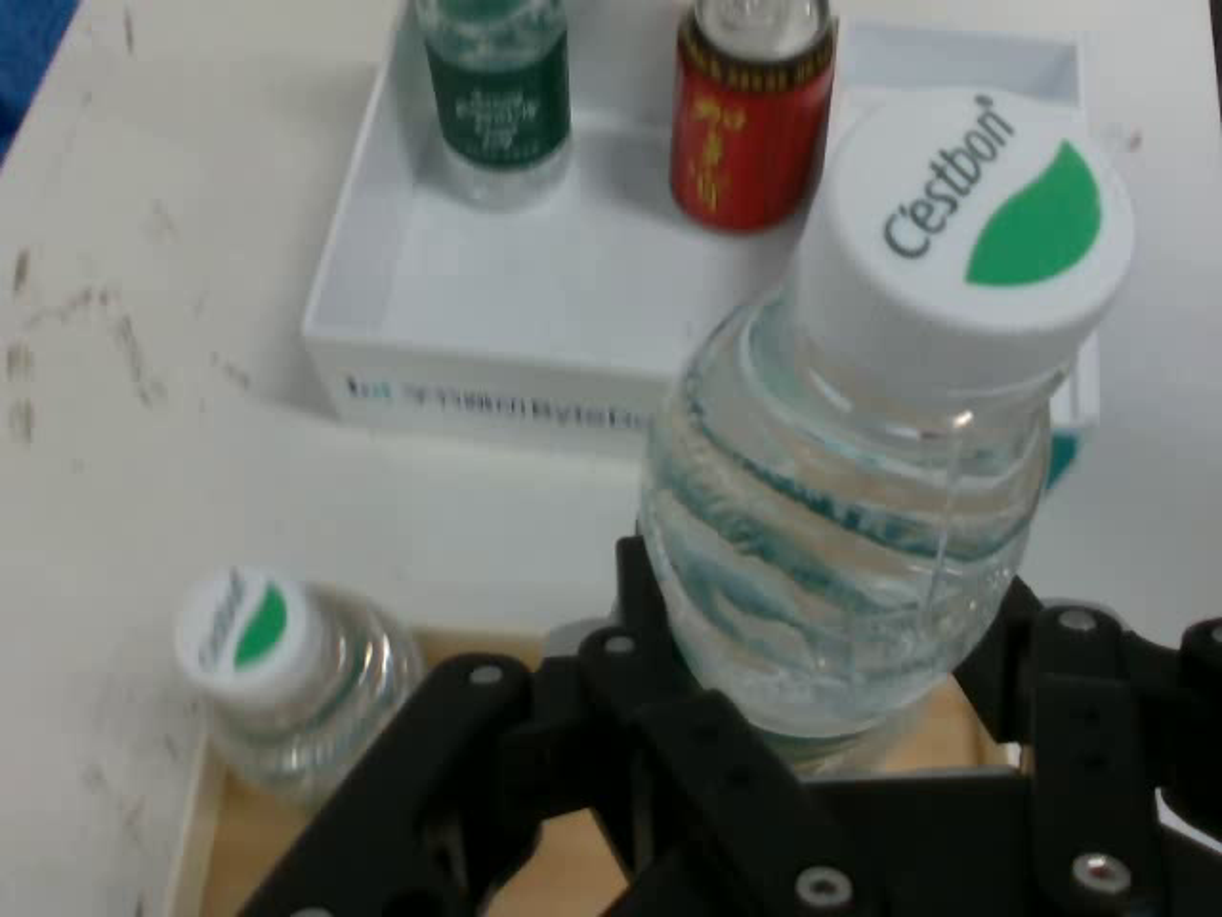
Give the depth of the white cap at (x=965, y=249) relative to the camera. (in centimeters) 11.1 cm.
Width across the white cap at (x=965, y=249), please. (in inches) 1.1 in.
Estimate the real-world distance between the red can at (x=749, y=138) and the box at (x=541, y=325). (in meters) 0.123 m.
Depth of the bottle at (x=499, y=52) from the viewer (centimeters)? 45.7 cm.
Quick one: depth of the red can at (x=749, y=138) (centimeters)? 47.5 cm.
